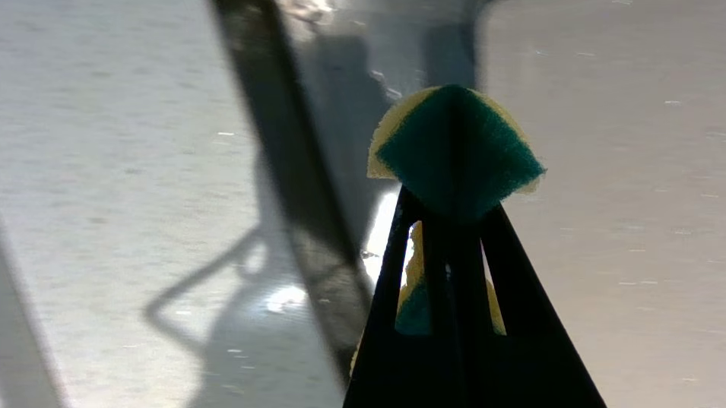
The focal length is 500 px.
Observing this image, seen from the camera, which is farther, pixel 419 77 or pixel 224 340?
pixel 419 77

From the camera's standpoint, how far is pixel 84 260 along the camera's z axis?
1.027 ft

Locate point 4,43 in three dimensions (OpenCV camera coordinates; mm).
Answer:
(-216, -97, 315)

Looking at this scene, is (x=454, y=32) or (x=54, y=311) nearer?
(x=54, y=311)

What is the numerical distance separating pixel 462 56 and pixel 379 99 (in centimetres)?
10.2

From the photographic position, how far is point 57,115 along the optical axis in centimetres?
31.5

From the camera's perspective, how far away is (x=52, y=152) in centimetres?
31.5

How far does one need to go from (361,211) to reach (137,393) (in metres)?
0.279

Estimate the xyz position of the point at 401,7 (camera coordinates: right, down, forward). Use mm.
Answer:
(41, -209, 525)

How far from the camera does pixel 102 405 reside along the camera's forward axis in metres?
0.311

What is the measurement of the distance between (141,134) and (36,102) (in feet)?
0.217

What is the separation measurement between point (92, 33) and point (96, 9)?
15mm

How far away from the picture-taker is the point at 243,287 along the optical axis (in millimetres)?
309

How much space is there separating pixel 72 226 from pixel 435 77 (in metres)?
0.365

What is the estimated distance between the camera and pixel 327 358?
30.8cm

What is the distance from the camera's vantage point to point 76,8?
12.33 inches

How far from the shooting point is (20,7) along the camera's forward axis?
314mm

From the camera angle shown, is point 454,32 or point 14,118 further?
point 454,32

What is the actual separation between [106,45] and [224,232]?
0.135 m

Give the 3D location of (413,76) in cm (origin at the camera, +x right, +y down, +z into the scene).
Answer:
(5.6, -13.7, 52.8)

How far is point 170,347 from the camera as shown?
310 millimetres
